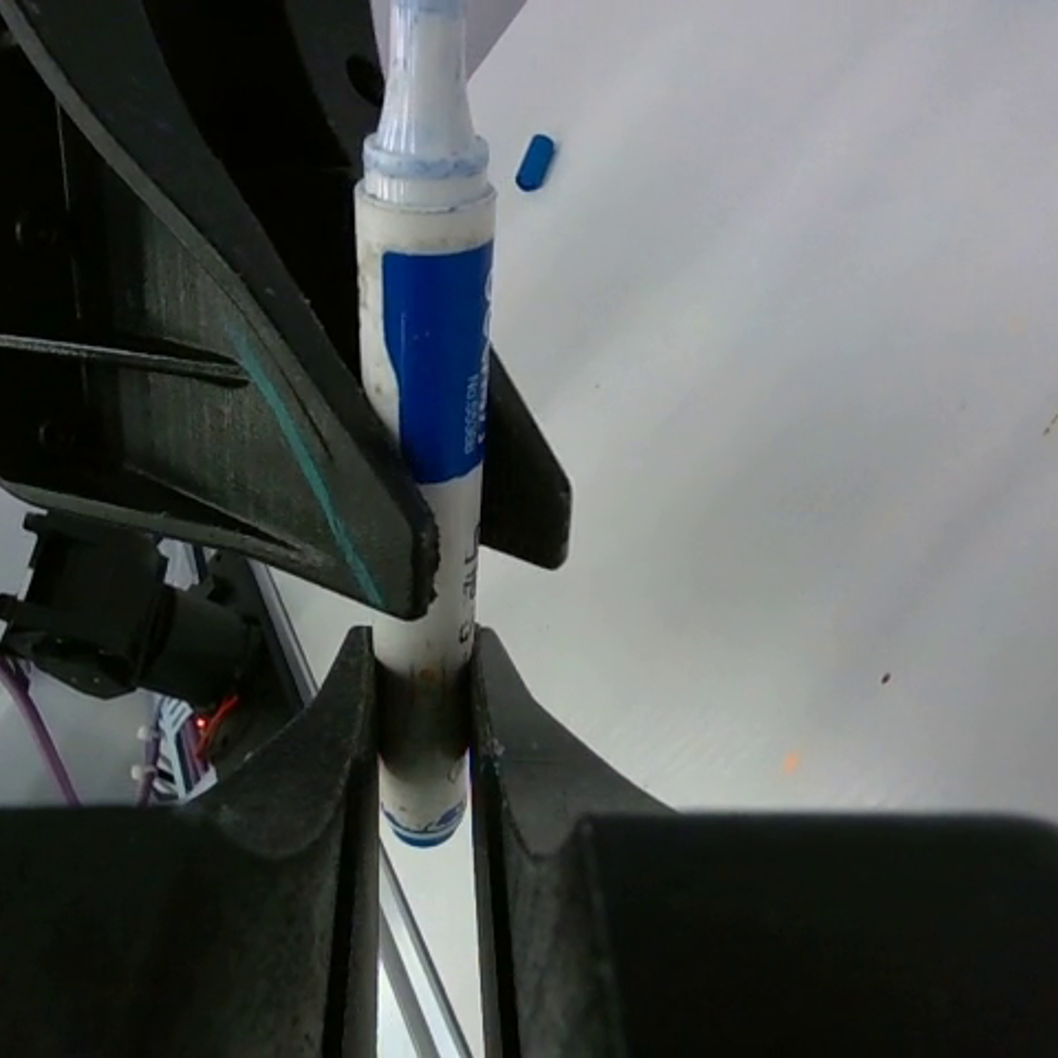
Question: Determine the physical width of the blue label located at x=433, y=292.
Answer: It's about 1.1 cm across.

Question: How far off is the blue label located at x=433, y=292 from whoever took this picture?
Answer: It's roughly 8.9 cm from the lens.

